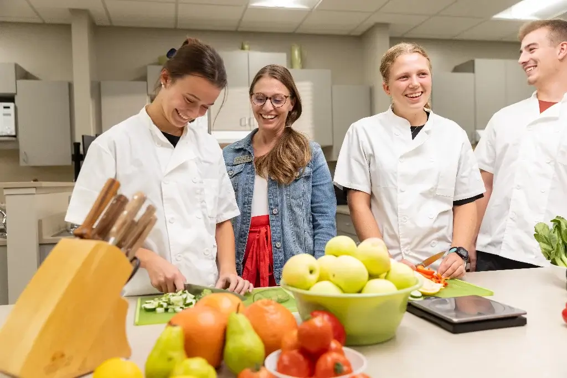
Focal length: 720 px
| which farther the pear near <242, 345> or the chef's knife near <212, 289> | chef's knife |
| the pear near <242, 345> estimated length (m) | 0.10 |
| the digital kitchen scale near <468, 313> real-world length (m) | 0.25 |
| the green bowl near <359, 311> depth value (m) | 1.34 |
